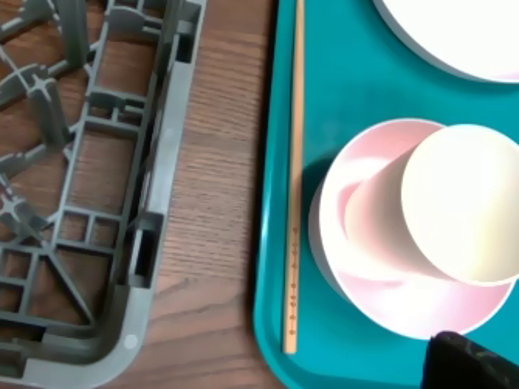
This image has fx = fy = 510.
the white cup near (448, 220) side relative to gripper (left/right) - right
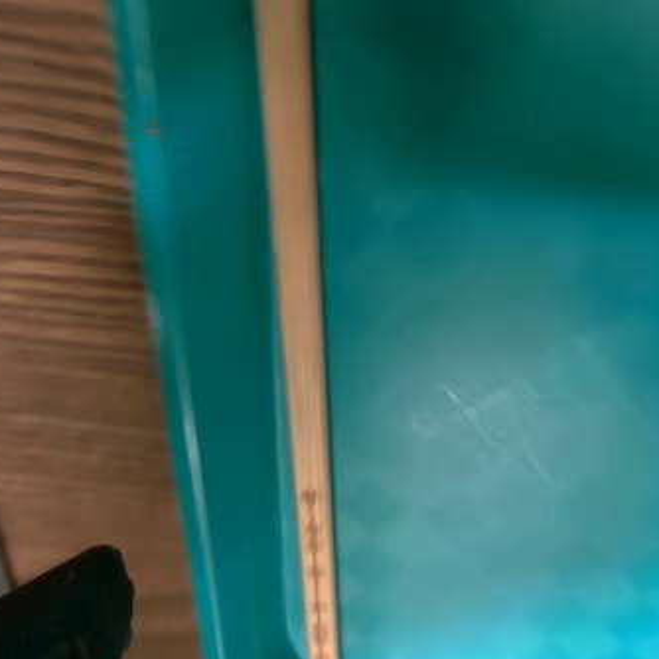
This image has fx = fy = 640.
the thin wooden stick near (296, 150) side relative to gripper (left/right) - left
